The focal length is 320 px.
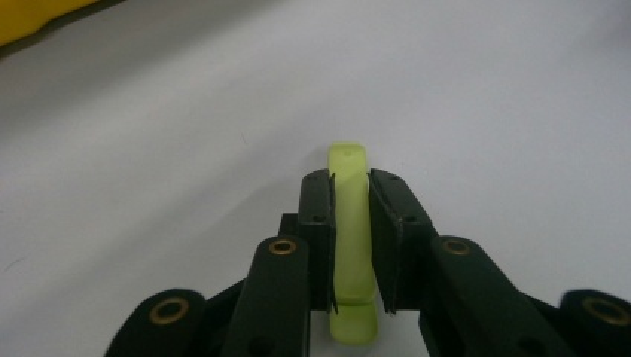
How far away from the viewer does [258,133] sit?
134mm

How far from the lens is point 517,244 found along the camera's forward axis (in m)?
0.116

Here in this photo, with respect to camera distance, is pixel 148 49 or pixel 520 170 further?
pixel 148 49

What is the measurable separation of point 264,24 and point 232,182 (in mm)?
92

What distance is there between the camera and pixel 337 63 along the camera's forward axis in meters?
0.156

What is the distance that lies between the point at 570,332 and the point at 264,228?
0.088m

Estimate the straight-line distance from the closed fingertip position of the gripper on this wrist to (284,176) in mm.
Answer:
26

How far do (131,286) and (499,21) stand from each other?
0.214m

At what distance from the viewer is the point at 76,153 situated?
126mm

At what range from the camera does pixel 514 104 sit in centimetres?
14.8

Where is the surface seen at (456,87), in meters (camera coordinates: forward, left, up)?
(0.151, -0.066, 0.043)

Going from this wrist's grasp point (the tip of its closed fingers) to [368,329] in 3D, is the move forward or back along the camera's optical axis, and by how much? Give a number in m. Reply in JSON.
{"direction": "back", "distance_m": 0.028}

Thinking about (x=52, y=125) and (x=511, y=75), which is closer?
(x=52, y=125)

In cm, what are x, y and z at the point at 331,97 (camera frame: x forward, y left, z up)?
(14.5, -0.7, 3.7)

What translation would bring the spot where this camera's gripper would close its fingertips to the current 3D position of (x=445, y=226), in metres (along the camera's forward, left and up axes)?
(0.005, -0.038, -0.010)

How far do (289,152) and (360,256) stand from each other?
5.9 centimetres

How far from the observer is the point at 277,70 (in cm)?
15.1

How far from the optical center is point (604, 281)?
0.111 metres

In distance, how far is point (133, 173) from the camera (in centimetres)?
12.3

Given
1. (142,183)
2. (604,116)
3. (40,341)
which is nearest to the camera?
(40,341)

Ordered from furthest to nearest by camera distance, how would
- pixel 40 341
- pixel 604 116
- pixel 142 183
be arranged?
pixel 604 116
pixel 142 183
pixel 40 341

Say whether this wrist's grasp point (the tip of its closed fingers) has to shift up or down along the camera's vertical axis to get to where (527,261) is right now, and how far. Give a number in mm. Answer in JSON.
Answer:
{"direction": "down", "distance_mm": 22}

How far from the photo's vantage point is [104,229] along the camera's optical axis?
4.42 inches

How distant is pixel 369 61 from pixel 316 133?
0.051 meters

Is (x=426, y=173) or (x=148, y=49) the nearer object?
(x=426, y=173)

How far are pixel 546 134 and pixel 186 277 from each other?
6.17 inches

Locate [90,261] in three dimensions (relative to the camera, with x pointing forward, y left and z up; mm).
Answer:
(107, 75, -28)
